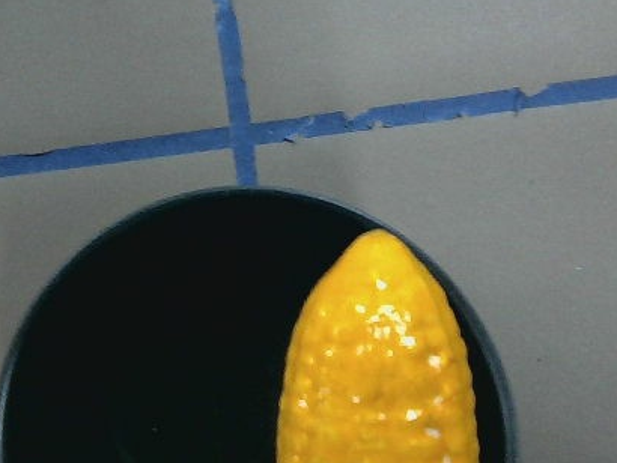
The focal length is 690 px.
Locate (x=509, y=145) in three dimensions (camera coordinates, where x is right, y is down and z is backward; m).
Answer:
(0.093, -0.040, -0.320)

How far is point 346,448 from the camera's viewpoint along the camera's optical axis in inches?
5.71

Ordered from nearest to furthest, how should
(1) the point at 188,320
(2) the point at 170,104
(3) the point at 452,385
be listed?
(3) the point at 452,385 → (1) the point at 188,320 → (2) the point at 170,104

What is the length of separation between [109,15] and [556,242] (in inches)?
9.32

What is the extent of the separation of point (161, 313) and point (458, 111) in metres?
0.163

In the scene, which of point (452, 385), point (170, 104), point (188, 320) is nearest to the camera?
point (452, 385)

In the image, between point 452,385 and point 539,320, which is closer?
point 452,385

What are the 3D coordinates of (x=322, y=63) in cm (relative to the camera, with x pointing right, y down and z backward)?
(0.7, -7.9, -32.4)

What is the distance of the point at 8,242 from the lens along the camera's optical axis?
1.103ft

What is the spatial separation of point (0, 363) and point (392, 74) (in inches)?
9.17

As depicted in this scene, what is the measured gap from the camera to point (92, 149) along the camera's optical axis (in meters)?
0.332

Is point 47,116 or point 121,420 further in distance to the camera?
point 47,116

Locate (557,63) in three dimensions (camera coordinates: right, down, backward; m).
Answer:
(0.115, -0.078, -0.318)

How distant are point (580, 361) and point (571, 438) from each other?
0.036 metres

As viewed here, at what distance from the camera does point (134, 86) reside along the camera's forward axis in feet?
1.085

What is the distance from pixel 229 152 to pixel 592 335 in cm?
18.9

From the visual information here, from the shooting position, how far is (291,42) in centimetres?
32.5

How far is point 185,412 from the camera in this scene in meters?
0.314

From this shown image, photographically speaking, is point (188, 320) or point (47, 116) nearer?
point (188, 320)

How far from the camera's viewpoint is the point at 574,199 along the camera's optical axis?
1.048 feet

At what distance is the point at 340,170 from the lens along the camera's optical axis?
325 mm

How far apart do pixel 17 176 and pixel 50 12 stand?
0.081 m

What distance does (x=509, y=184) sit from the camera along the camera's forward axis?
32.0 cm
